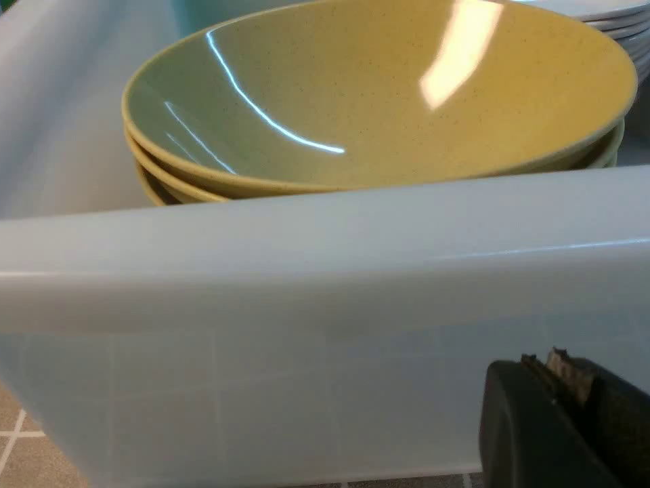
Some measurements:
[request] the depth at the point at column 556, row 152?
1. 0.11 meters
2. 0.21 meters
3. 0.06 meters
4. 0.40 meters
[reply] 2
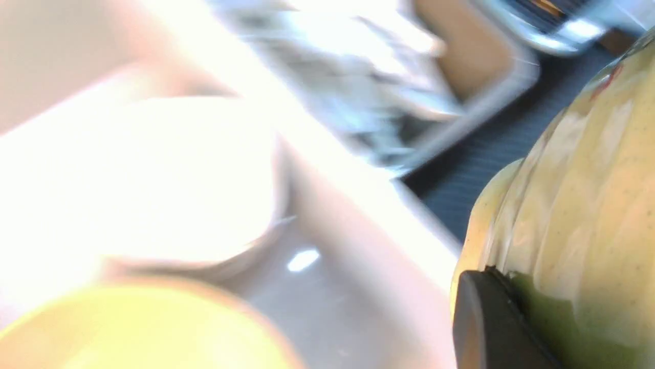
[request] the depth at the point at column 449, row 45?
1. 1.21 meters
2. 2.01 meters
3. 0.73 meters
4. 0.44 meters
[reply] 4
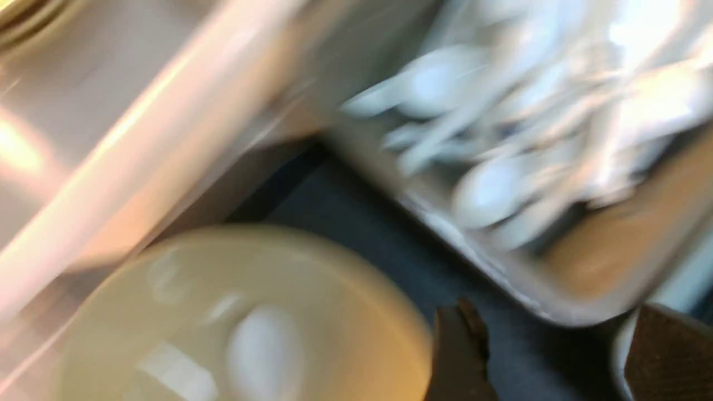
[request] the depth at the point at column 177, row 298?
1. 0.09 meters
2. 0.32 meters
3. 0.05 meters
4. 0.17 meters
[reply] 2
